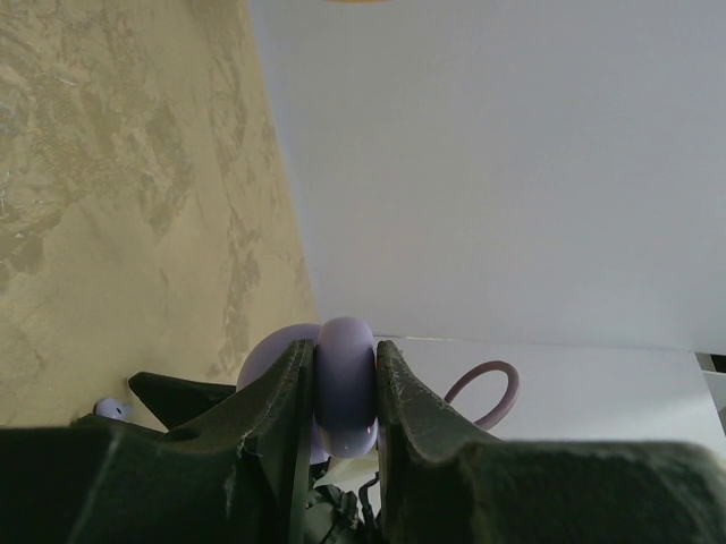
Operator: How far does the camera sit from the surface at 290,307?
Robot: Approximately 730 mm.
Operator: distance camera the surface at 464,166
Robot: Approximately 651 mm.
Operator: Estimate how far from the lens the surface at 340,340 is.
Robot: Approximately 133 mm.
Operator: camera to the surface at 27,374 distance pls
Robot: Approximately 204 mm.
Operator: What's the camera depth reading for the surface at 334,35?
Robot: Approximately 507 mm.
